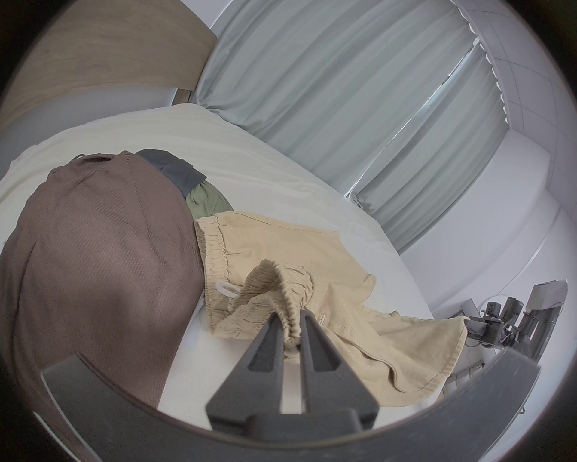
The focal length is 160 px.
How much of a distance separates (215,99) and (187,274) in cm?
113.9

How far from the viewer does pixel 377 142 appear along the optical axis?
1029mm

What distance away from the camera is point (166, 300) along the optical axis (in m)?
0.13

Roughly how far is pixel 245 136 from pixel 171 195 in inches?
33.07

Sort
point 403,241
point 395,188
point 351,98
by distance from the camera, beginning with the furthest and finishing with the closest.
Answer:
point 403,241 > point 395,188 > point 351,98

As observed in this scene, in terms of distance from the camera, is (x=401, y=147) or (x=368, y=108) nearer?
(x=368, y=108)

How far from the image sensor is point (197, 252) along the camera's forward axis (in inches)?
7.71

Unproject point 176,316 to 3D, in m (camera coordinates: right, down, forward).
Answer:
(-0.117, 0.090, 0.130)

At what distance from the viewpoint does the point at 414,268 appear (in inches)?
63.51

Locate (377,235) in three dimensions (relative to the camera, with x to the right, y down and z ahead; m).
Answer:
(0.654, 0.032, 1.056)

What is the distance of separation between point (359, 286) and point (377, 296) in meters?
0.12

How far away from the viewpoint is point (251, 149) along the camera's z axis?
0.69 meters

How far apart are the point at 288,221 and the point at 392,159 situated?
129.7cm

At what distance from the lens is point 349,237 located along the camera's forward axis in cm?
64.6

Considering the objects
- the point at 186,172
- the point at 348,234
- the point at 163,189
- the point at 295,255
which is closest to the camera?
the point at 163,189

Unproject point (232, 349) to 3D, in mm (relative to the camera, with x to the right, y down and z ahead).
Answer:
(-66, 140, 152)

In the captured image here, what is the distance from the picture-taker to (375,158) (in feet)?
3.69

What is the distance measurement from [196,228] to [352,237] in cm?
62.0

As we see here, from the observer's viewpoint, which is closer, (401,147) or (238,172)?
(238,172)

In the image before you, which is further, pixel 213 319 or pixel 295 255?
pixel 295 255

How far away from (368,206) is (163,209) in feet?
5.27

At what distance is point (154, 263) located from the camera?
13.9cm

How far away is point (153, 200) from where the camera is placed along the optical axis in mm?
168
